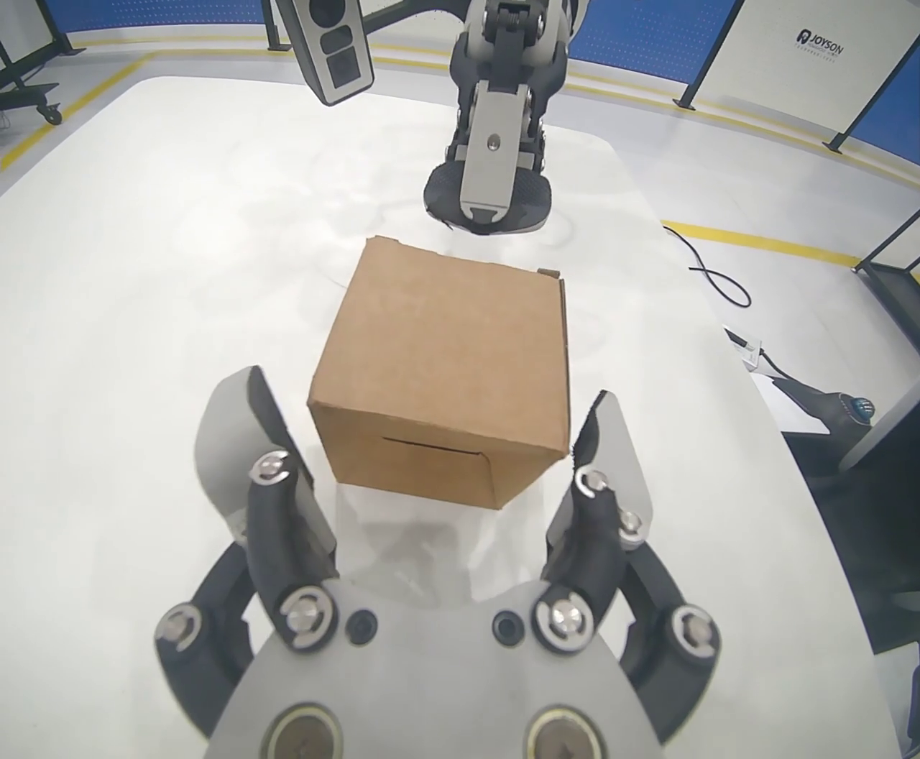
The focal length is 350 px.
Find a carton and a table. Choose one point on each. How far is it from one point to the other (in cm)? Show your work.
Carton: pixel (447, 359), depth ~ 10.8 cm
Table: pixel (144, 216), depth ~ 24.5 cm
Difference in the image plane ~ 25.5 cm
Depth difference = 24.5 - 10.8 = 13.7 cm
Total distance = sqrt(difference in the image plane**2 + depth difference**2) = sqrt(25.5**2 + 13.7**2) = 28.9 cm
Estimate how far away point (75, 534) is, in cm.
13.5
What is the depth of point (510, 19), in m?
0.126
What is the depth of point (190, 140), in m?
0.309
